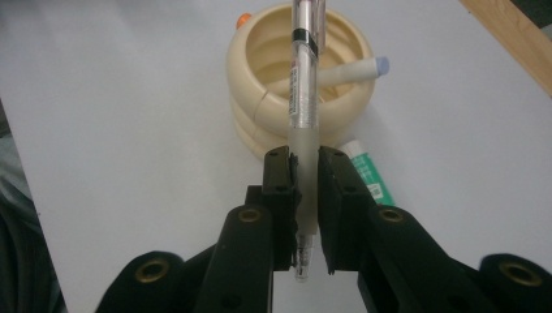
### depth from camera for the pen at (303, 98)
96 mm

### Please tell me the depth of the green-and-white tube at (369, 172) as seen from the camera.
238 mm

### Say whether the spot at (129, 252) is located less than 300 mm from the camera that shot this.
Yes

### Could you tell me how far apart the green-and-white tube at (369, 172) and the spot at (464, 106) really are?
149 mm

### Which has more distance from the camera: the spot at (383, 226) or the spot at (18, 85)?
The spot at (18, 85)

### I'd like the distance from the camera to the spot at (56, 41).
284 mm

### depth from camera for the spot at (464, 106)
296 mm

